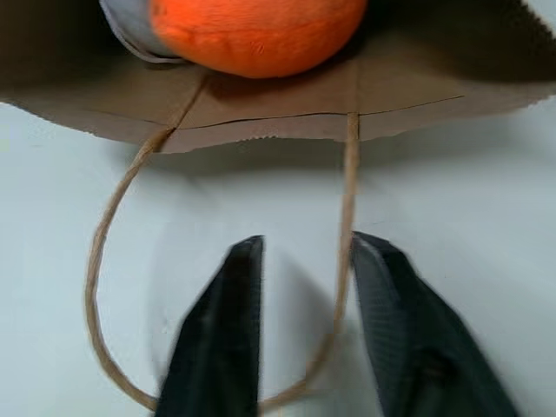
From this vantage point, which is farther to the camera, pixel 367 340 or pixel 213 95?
pixel 213 95

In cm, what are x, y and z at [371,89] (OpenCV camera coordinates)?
(3.7, -4.5, 12.9)

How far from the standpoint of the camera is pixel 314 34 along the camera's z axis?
0.396ft

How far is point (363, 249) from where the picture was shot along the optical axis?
0.280ft

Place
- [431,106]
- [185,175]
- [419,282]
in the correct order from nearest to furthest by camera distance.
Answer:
[419,282], [431,106], [185,175]

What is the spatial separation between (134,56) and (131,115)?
0.151 feet

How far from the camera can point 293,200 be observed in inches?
5.53

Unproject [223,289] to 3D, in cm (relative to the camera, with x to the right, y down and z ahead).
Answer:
(-1.0, 1.7, 7.2)

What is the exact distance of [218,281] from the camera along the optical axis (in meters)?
0.075

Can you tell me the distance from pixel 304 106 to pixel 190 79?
5.9 centimetres

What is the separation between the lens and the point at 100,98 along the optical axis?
0.146 metres

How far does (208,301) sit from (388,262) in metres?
0.039

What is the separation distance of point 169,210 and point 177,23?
2.91 inches

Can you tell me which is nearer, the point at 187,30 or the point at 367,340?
the point at 367,340

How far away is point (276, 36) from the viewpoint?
4.69 inches

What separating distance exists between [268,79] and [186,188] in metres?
0.060

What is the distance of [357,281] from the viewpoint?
3.59 inches

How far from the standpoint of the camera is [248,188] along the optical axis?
0.151 m

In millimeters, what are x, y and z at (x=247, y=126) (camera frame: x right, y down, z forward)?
(-9, -30, 126)

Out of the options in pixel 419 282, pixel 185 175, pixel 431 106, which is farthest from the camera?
pixel 185 175

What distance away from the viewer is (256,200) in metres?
0.147

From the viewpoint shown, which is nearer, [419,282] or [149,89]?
[419,282]

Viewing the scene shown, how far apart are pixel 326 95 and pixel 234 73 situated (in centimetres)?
3.8
